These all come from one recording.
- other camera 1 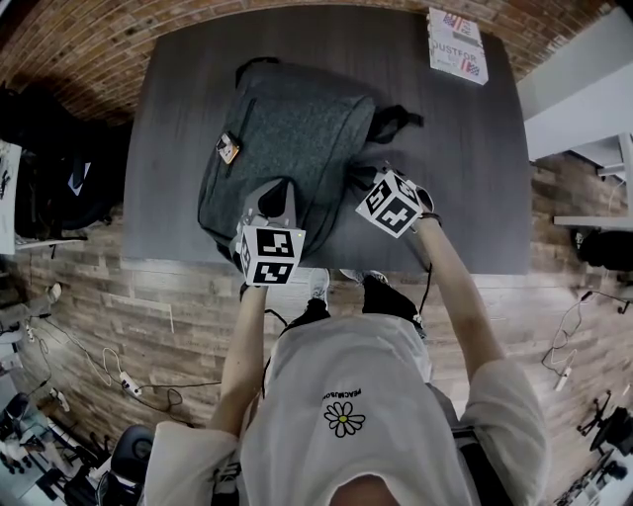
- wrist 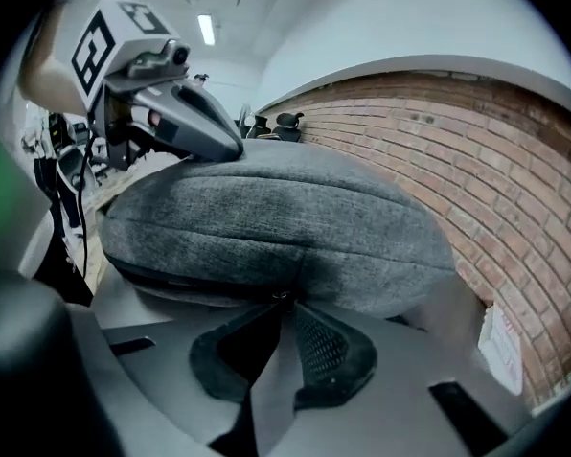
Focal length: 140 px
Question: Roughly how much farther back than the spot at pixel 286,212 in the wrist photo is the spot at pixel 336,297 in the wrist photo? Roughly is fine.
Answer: 2cm

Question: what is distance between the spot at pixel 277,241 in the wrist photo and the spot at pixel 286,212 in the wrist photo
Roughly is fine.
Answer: 2cm

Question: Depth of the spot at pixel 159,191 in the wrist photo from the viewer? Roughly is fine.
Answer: 8cm

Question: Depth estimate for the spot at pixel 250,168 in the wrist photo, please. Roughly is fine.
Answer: 9cm

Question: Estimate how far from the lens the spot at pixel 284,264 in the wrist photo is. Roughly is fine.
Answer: 8cm

